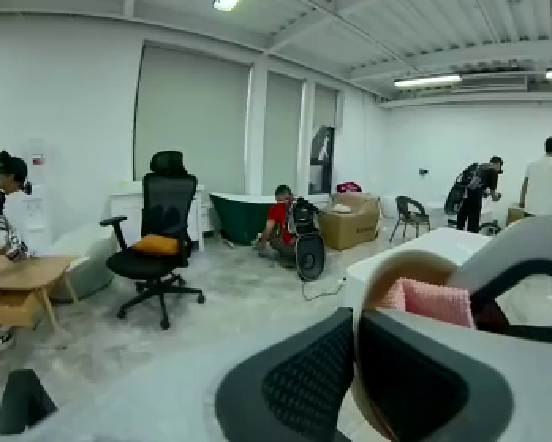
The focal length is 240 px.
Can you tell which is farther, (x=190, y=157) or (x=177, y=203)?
(x=190, y=157)

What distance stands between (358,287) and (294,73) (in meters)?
3.642

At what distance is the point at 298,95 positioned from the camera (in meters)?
3.785

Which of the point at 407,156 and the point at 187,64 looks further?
the point at 407,156

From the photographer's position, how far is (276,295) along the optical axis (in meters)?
2.115

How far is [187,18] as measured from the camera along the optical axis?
240.0 centimetres

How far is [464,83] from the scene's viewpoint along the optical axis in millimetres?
2758

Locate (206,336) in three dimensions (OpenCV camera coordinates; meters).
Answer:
(-0.501, 0.783, 1.649)

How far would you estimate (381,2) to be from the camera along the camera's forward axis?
5.550ft

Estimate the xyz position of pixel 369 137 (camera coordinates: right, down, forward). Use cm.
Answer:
(195.2, -182.3, 466.0)

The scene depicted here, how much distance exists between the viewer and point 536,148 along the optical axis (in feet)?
7.208

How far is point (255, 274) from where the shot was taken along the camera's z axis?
247.7cm

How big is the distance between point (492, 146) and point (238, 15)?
14.855 feet

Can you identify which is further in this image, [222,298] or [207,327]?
[222,298]

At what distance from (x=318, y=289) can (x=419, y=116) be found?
163.65 inches

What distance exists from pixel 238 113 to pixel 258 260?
2.147 meters

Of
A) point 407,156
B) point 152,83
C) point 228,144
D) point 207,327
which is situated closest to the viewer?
point 207,327

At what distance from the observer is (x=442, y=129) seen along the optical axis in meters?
3.627

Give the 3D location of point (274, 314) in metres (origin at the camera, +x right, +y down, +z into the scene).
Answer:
(-0.034, 0.721, 1.866)

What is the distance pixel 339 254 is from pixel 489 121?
358.9 centimetres

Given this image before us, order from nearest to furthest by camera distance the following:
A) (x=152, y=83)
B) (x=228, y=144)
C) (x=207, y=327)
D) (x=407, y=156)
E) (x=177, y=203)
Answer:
(x=207, y=327) < (x=177, y=203) < (x=152, y=83) < (x=228, y=144) < (x=407, y=156)

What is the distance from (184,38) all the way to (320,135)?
2756 mm

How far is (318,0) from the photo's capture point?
1906mm
